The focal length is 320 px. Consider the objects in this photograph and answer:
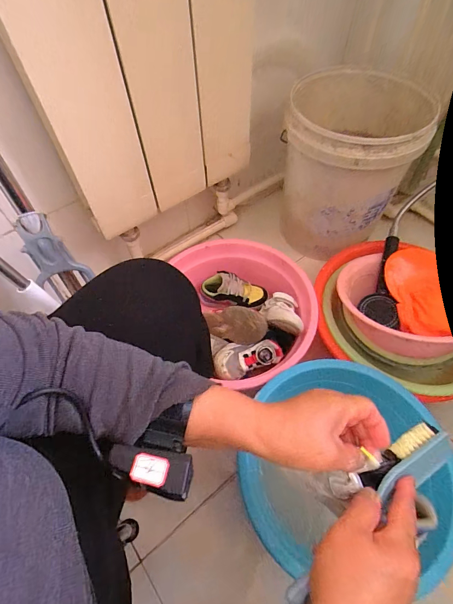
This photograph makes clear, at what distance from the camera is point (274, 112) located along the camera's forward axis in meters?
0.86

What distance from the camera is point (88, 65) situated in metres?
0.45

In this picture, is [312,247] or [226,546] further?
[312,247]

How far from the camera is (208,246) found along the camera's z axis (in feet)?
2.59

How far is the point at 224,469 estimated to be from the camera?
0.64 meters

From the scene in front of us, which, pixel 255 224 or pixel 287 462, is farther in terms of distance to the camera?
pixel 255 224

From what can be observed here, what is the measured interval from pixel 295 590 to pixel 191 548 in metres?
0.43

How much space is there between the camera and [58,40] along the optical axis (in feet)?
1.39

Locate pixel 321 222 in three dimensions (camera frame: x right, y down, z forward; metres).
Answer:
(0.240, -0.200, 0.810)

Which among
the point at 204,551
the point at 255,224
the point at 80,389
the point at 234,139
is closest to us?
the point at 80,389

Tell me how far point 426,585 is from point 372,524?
0.30m

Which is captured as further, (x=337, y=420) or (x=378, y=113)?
(x=378, y=113)

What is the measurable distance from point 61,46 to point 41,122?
0.13 meters

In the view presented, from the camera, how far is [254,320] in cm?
67.1

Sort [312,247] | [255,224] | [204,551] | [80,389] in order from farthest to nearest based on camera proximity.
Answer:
[255,224] → [312,247] → [204,551] → [80,389]

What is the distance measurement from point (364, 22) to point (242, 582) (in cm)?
125.5

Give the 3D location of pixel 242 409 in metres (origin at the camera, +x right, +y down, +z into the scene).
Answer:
(0.014, 0.094, 0.281)

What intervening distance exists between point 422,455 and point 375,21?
3.265 feet

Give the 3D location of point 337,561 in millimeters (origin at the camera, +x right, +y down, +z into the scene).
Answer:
(80, 185, 229)

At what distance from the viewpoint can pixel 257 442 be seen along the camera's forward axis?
271 millimetres

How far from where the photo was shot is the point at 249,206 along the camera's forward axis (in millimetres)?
1012

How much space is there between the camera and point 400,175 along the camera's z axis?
0.68 metres

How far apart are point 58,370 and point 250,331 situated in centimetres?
47.4
